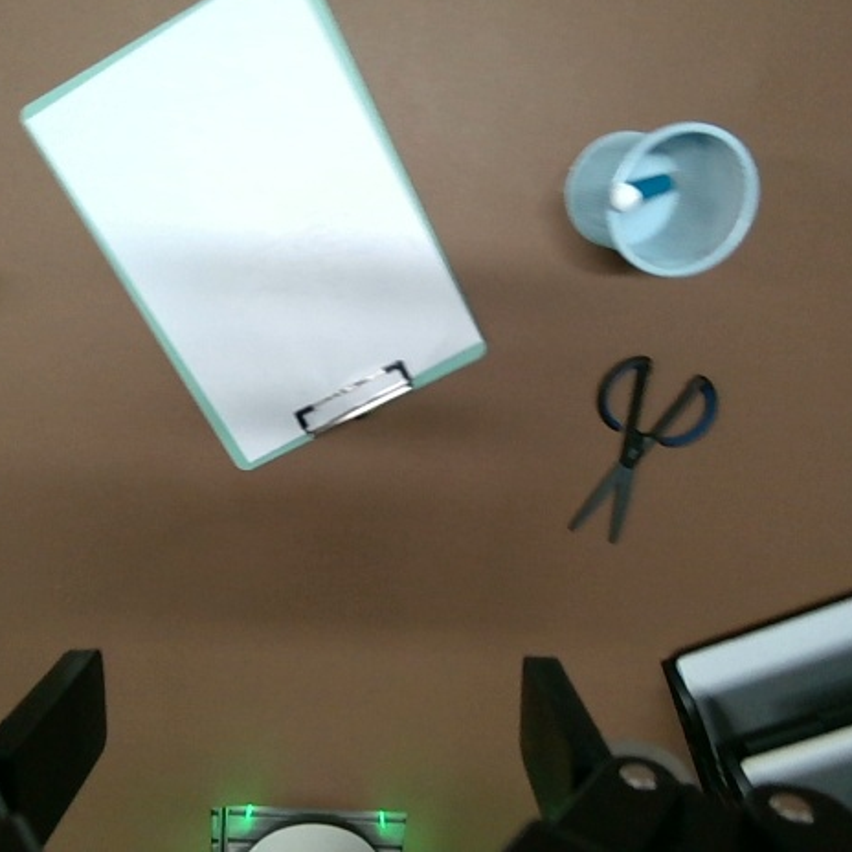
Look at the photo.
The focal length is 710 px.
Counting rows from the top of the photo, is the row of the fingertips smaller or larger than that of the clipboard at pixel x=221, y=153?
Larger.
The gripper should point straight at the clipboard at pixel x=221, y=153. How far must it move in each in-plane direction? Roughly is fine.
4 inches to the left / 8 inches up.
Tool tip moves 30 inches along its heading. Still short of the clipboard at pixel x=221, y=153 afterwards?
No.
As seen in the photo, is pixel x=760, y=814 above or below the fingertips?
Below.
